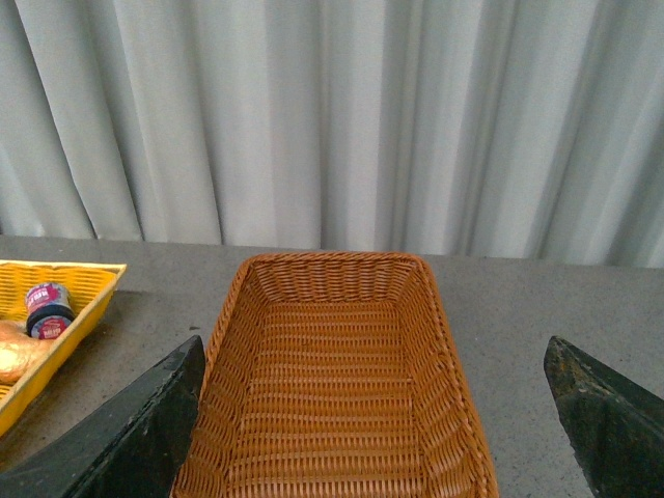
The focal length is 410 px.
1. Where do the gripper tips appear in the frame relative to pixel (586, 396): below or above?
above
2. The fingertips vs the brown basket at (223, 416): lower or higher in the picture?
higher
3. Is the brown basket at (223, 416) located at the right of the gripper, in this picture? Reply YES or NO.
NO
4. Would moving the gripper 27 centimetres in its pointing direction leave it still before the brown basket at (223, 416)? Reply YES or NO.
NO
